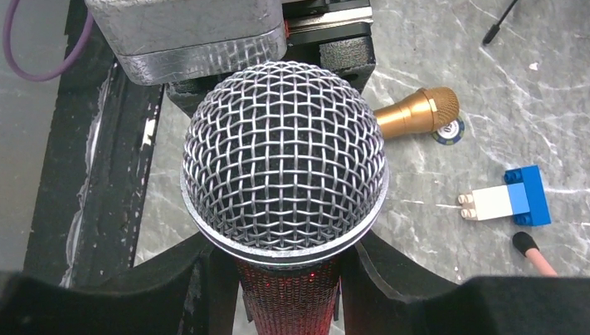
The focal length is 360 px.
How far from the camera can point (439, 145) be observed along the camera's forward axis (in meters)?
0.41

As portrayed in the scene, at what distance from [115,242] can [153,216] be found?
50mm

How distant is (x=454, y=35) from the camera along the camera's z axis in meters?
0.43

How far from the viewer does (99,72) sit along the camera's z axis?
1.391 ft

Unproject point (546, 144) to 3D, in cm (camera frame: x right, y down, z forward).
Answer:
(29.6, -2.7, 41.3)

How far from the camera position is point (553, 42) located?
0.42m

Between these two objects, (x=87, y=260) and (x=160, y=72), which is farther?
(x=87, y=260)

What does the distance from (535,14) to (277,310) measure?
494 millimetres

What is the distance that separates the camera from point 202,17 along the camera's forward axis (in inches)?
3.11

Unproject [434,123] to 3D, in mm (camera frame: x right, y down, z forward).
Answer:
(147, -46, 376)

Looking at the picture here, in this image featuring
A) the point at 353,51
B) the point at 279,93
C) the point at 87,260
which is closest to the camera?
the point at 279,93

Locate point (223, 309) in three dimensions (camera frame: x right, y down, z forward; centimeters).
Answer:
(-2.0, 3.9, 9.9)

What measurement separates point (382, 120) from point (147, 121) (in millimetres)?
268

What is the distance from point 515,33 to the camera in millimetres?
427

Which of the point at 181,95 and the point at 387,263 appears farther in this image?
the point at 181,95

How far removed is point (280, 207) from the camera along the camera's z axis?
0.07 metres

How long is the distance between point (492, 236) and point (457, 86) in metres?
0.18

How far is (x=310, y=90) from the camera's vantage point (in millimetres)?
77

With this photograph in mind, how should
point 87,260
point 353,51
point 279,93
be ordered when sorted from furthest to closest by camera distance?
point 87,260, point 353,51, point 279,93

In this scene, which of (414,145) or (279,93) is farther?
(414,145)

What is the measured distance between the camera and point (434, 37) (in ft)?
1.40

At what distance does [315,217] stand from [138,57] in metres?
0.06

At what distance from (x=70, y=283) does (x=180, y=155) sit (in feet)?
0.61
